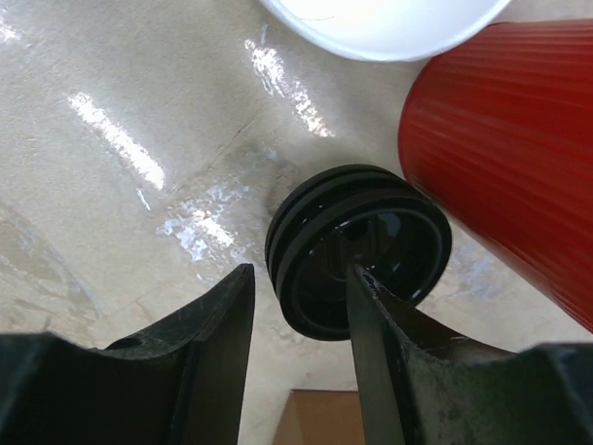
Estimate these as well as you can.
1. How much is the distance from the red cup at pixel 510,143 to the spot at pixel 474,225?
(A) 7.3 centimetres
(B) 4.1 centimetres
(B)
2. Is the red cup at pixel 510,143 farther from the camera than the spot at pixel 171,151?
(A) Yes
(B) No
(B)
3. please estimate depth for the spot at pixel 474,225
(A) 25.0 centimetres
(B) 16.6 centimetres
(B)
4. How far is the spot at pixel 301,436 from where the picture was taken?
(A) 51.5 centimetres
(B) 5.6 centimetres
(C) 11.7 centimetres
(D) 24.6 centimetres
(D)
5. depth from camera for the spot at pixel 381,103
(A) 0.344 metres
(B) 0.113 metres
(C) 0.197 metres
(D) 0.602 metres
(C)
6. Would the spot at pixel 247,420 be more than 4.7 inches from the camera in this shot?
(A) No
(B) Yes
(B)
